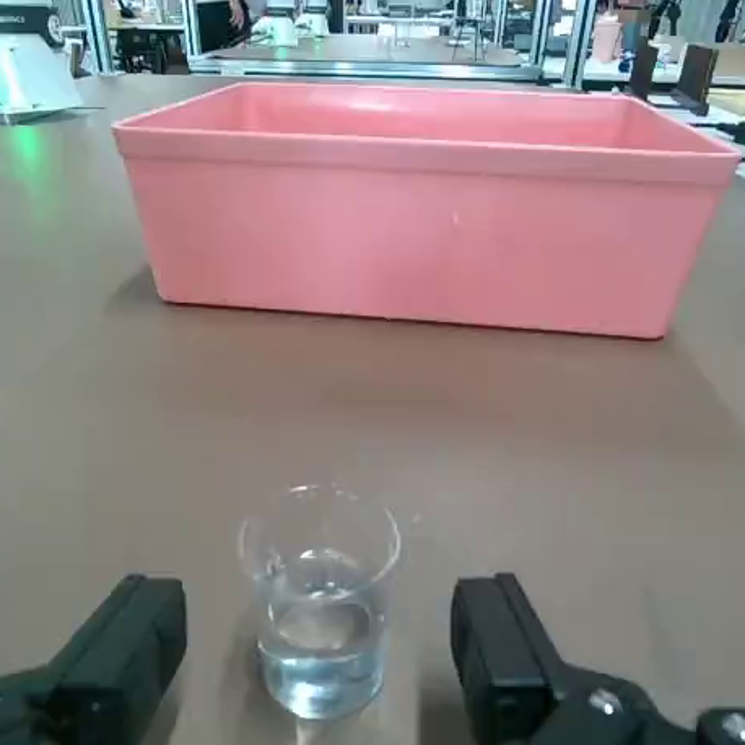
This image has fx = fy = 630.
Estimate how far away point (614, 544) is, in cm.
21.7
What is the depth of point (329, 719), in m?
0.161
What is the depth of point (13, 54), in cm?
90.0
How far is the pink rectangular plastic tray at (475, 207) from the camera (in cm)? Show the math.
Actual size: about 29.9 cm
Opposite edges: (130, 178), (707, 222)
Size in the image = sqrt((707 - 130)^2 + (222 - 178)^2) = 579 px
Distance from the camera = focal length * actual size / size in the image = 630 * 29.9 / 579 = 32.5 cm
